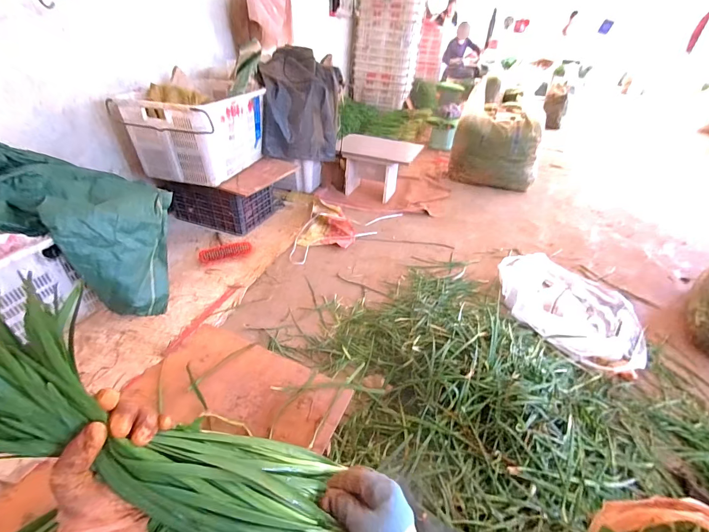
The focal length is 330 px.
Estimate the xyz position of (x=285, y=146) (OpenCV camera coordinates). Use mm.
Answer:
(-358, -624, 1725)

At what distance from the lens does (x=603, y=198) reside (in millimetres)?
1994

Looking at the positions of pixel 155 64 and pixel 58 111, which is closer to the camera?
pixel 58 111

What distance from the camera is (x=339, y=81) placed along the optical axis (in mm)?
1716

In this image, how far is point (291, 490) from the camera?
0.336 m

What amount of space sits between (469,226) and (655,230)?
91.1 centimetres

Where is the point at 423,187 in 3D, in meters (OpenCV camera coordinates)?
(0.435, -0.490, 2.076)

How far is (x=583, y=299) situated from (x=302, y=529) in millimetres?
1337

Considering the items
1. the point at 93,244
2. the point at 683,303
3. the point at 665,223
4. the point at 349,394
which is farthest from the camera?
the point at 665,223

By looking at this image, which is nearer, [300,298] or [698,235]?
[300,298]

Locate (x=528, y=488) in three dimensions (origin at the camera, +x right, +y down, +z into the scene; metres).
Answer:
(0.408, 0.522, 0.775)

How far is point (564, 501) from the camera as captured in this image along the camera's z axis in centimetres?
76.1

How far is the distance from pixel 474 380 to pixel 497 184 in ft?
5.020

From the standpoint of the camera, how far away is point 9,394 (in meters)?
0.261

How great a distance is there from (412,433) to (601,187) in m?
2.109

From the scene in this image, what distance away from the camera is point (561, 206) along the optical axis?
194.1 centimetres

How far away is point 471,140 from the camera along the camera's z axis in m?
2.015

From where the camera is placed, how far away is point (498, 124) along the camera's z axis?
191.2 cm

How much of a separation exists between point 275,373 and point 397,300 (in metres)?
0.713

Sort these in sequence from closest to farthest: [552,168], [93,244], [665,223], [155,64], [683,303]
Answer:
[93,244] < [683,303] < [155,64] < [665,223] < [552,168]

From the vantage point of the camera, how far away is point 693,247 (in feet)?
5.105

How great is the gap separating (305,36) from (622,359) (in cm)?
250.6
